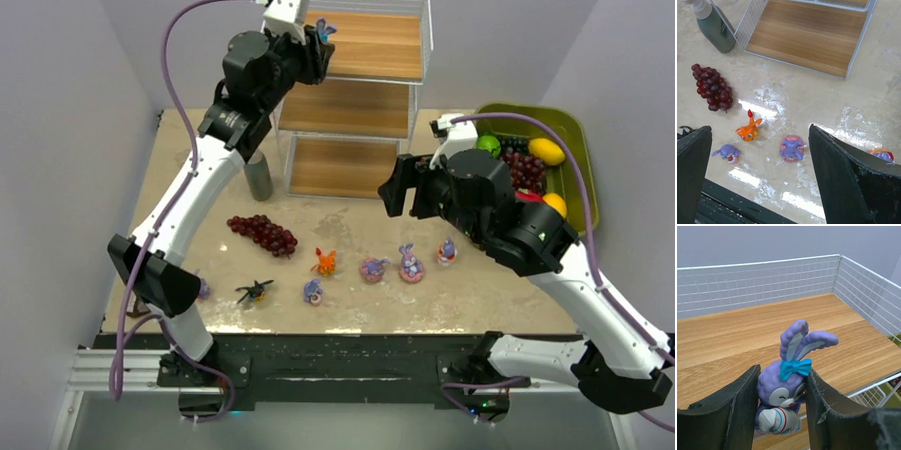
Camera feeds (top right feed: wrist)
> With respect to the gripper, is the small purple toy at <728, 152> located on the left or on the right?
Left.
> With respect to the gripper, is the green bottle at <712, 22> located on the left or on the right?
Left.
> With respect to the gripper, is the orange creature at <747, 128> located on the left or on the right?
Left.
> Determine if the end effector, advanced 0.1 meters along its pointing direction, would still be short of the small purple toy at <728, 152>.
Yep.
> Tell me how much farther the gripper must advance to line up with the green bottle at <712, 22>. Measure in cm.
40 centimeters.
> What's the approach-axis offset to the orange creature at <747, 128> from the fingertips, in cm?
18 centimeters.
